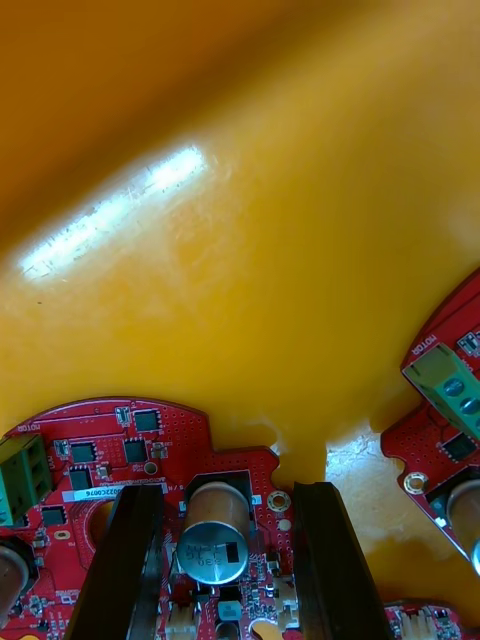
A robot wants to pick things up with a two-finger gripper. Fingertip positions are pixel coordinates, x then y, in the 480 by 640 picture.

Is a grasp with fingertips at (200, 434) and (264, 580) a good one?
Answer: Yes

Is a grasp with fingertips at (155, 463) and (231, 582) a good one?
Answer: Yes

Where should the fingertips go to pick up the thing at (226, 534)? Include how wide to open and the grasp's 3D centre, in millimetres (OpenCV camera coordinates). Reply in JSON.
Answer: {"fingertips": [[141, 506], [295, 523]], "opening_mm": 38, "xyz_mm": [-3, 50, 96]}

